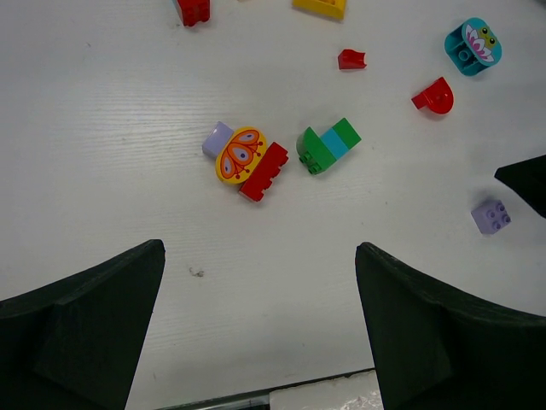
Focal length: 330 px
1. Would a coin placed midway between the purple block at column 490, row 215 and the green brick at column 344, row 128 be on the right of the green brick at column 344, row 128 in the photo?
yes
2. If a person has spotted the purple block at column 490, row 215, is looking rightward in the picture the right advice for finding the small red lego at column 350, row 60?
no
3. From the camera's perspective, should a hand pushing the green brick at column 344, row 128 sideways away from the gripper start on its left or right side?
left
